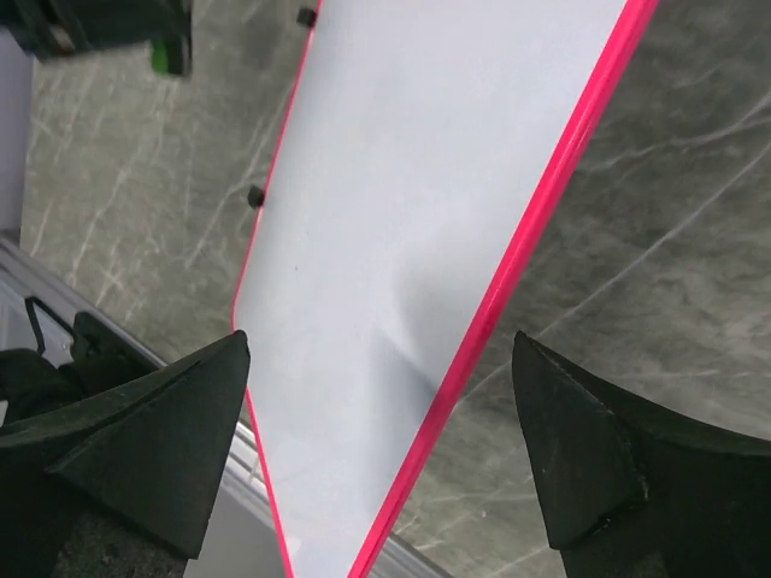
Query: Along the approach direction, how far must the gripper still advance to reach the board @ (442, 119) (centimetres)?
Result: about 8.4 cm
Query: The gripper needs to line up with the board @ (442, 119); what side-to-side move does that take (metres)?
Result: right: 0.023 m
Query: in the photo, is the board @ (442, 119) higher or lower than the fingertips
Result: higher
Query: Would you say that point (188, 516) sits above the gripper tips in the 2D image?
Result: no
